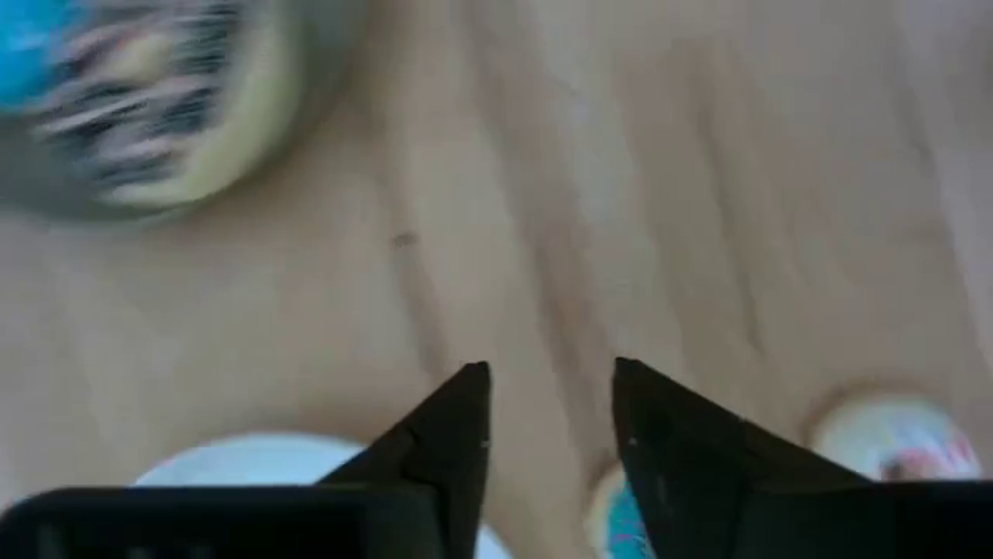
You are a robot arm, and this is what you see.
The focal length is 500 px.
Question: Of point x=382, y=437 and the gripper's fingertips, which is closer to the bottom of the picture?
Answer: point x=382, y=437

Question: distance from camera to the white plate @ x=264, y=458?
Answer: 20.9 cm

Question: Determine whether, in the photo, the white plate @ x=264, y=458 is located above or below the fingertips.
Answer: below

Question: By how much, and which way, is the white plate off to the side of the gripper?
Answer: 10.9 cm to the left

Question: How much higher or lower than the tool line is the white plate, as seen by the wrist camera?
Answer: 8.4 cm down

